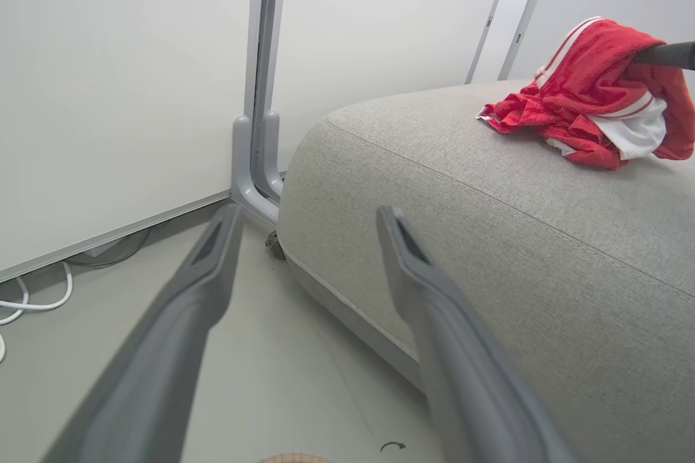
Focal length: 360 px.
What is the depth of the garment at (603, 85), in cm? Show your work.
Real size ~ 14.2 cm
Edge pixels: (574, 161), (627, 27)
Size in pixels = sqrt((627 - 574)**2 + (161 - 27)**2) = 144 px
Distance from the camera = focal length * real size / size in pixels = 360 * 14.2 / 144 = 35.5 cm
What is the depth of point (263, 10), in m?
0.639
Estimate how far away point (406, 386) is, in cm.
51.3
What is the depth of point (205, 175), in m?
0.698
